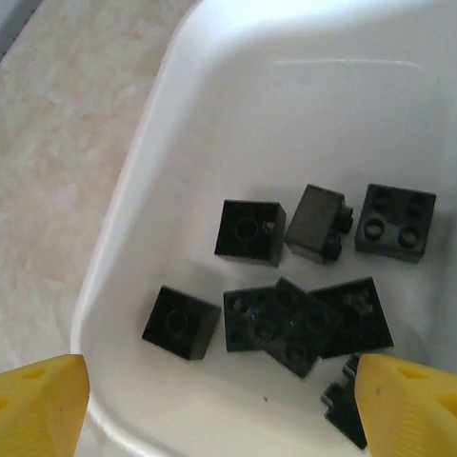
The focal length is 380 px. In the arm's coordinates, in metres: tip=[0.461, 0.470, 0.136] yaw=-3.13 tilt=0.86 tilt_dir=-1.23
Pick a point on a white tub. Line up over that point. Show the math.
White tub: pixel (280, 95)
Going straight down, the gripper lands at: (283, 372)
Offset right in the image ≈ 0.003 m
Offset up in the image ≈ 0.167 m
Image right, in the arm's axes = (cos(yaw), sin(yaw)) = (cos(-3.13), sin(-3.13)) = (-1.000, -0.012)
Image up, in the arm's axes = (-sin(yaw), cos(yaw)) = (0.012, -1.000)
Move = offset right · image right + offset up · image up = 0.003 · (-1.000, -0.012) + 0.167 · (0.012, -1.000) = (-0.001, -0.167) m
Target = tip + move = (0.461, 0.470) + (-0.001, -0.167) = (0.460, 0.303) m
Length of the move = √((-0.001)² + (-0.167)²) = 0.167 m
Lined up before the move (within 0.02 m)? 0.167 ≥ 0.02, so no
